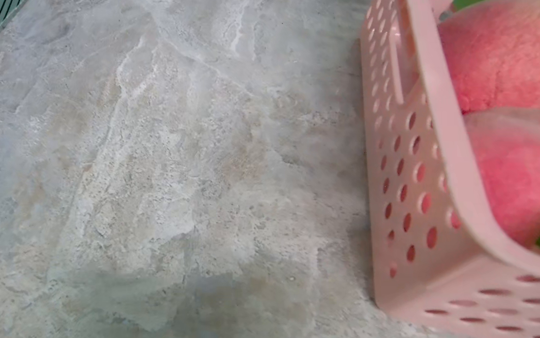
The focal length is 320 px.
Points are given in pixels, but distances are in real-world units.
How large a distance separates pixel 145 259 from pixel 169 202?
35mm

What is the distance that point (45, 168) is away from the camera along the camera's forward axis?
6.81 inches

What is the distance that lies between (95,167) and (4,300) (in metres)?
0.08

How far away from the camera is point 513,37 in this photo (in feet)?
0.61

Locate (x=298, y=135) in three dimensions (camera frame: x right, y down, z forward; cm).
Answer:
(1.6, -2.0, 22.6)

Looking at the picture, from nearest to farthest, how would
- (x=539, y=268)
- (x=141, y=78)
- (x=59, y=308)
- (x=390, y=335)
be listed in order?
(x=539, y=268), (x=59, y=308), (x=390, y=335), (x=141, y=78)

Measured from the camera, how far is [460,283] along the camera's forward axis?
123 millimetres

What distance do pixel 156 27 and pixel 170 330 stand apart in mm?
236

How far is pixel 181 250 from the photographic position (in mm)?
163

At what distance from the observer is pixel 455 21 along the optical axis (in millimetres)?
203

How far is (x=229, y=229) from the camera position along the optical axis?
176mm

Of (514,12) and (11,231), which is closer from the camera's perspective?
(11,231)

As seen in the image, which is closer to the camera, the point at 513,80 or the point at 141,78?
the point at 513,80

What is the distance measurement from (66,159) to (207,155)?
91 mm

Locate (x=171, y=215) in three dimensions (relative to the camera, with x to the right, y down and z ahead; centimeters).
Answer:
(-5.7, 2.5, 17.3)

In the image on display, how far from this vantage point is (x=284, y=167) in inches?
8.24

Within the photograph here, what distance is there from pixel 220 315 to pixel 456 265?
0.314 ft

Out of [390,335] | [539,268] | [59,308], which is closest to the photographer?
[539,268]

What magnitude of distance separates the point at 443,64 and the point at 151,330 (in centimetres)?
16.2

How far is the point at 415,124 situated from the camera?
0.533 feet

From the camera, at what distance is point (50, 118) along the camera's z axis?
0.20 meters

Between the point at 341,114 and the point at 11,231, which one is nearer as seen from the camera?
the point at 11,231

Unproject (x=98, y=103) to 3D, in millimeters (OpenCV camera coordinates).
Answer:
(-124, -45, 211)
